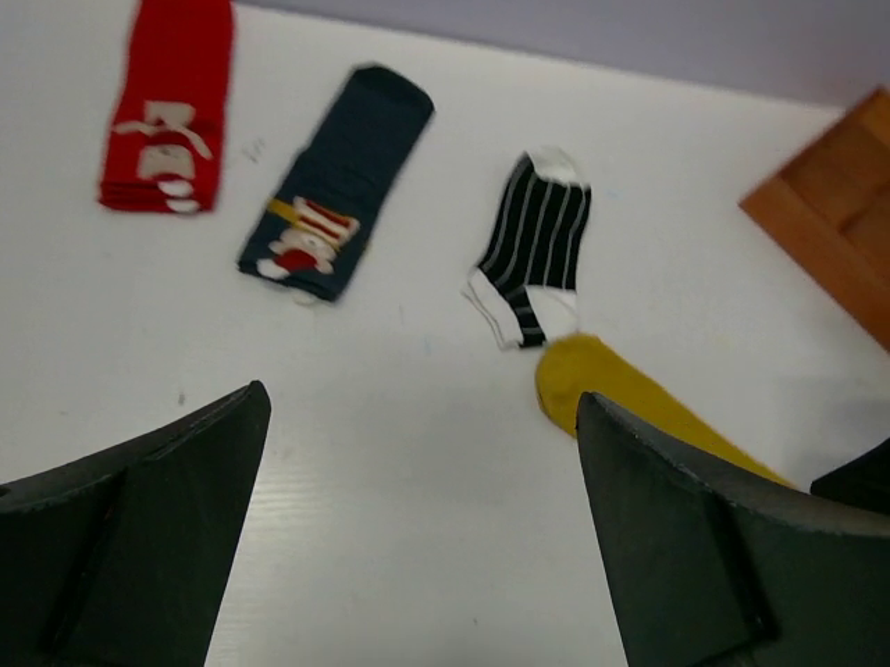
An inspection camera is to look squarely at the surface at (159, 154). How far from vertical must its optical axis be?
2 deg
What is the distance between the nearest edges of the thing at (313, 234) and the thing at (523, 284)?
8 cm
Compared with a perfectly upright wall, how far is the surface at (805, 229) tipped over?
0 deg
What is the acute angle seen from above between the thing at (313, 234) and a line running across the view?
71 deg
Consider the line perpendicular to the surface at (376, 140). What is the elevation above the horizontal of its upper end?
85 deg
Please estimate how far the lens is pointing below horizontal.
63 deg
